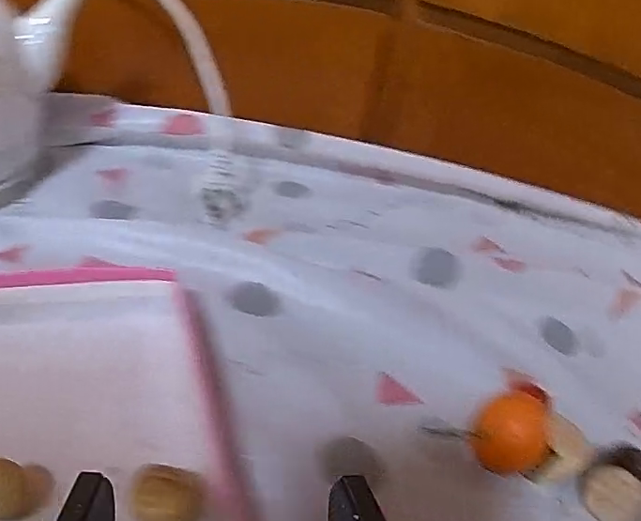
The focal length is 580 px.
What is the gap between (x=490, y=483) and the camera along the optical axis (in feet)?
0.85

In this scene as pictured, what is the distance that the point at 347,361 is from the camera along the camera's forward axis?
1.001 feet

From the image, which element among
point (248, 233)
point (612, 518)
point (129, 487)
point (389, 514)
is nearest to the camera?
point (129, 487)

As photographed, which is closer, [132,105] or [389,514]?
[389,514]

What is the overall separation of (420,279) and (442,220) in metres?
0.10

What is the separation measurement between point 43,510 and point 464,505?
18.4 centimetres

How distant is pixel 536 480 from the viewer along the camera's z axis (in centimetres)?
26.5

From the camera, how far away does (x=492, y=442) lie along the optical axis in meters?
0.26

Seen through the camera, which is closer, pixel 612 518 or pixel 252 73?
pixel 612 518

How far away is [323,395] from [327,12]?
330mm

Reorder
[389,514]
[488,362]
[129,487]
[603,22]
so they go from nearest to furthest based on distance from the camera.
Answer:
1. [129,487]
2. [389,514]
3. [488,362]
4. [603,22]

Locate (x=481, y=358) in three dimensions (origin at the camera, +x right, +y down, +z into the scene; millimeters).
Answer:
(100, 57, 339)

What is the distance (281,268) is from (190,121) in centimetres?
18.4

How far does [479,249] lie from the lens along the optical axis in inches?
17.57

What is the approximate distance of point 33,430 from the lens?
21.8 cm

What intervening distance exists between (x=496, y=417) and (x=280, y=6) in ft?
1.20

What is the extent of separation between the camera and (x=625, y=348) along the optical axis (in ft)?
1.29

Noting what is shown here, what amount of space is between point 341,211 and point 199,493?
286 mm

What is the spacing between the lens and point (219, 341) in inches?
11.54

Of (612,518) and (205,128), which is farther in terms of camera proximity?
(205,128)

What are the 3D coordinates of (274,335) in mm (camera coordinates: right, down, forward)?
(-25, 40, 307)

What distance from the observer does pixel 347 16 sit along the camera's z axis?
46.1 centimetres

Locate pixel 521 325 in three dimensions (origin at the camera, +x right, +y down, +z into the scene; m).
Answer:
(0.139, 0.041, 0.378)
